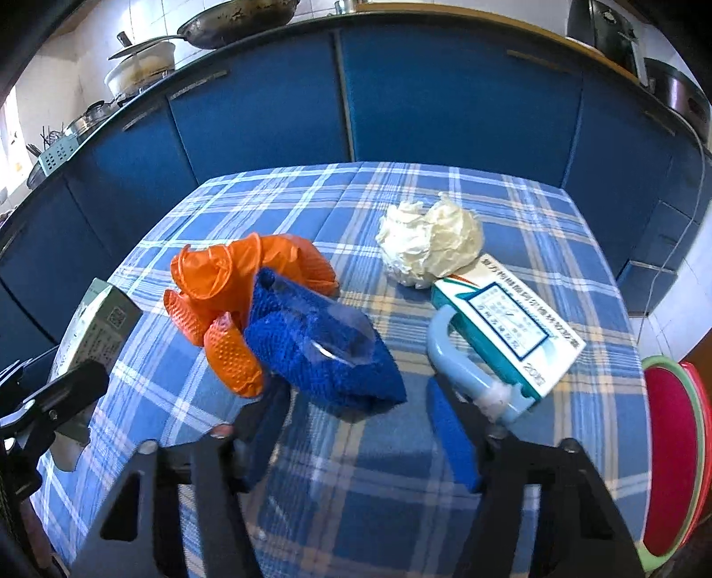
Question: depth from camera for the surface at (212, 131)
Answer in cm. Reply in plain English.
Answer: Looks like 42.3 cm.

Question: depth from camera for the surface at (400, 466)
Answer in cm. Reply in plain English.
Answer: Looks like 11.0 cm.

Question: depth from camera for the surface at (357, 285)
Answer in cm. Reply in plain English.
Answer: Looks like 18.2 cm.

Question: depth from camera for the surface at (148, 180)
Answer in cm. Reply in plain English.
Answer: Looks like 49.9 cm.

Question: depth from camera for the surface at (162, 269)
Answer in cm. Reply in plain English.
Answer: Looks like 23.0 cm.

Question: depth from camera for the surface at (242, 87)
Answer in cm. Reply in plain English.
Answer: Looks like 35.3 cm.

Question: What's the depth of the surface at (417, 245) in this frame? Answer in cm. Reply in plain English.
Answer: 14.1 cm or so.

